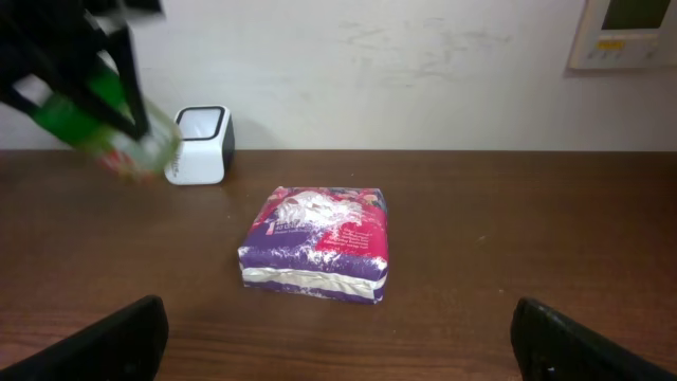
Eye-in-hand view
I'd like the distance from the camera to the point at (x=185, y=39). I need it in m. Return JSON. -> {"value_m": 0.556}
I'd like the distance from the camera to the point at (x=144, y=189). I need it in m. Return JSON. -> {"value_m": 0.516}
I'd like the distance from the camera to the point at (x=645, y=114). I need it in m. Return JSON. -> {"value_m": 0.566}
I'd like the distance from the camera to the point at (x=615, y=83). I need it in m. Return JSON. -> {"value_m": 0.545}
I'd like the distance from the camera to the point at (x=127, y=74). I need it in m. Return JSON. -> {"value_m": 0.244}
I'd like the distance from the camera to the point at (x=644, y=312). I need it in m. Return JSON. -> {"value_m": 0.298}
